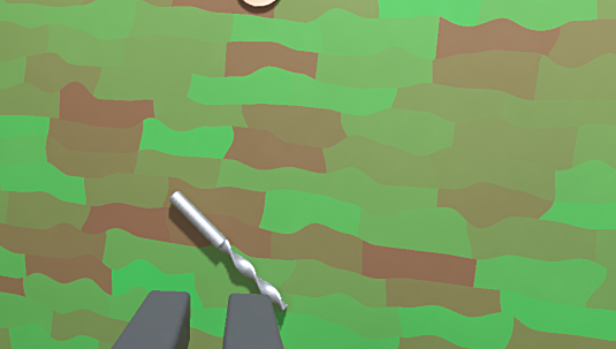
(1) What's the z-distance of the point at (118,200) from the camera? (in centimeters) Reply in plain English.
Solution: The point at (118,200) sits about 26.7 cm away.
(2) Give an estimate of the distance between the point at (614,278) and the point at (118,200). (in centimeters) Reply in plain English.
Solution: Straight line: 19.1 cm.
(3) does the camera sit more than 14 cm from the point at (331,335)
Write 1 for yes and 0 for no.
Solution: 1
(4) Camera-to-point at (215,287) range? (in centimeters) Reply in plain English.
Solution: That's 26.3 cm.
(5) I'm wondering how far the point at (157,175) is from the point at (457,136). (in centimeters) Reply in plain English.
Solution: The distance is about 12.0 cm.
